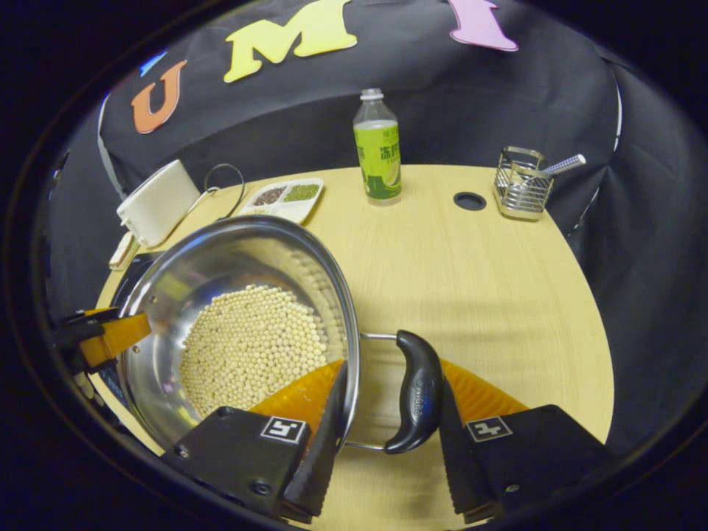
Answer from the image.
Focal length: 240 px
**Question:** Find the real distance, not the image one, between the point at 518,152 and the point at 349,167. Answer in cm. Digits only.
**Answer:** 43

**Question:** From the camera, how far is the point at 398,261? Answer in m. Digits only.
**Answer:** 0.30

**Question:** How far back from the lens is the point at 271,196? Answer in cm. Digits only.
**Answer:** 44

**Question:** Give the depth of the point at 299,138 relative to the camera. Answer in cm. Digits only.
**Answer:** 53

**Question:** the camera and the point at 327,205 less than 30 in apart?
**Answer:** yep

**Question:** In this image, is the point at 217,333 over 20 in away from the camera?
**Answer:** nope

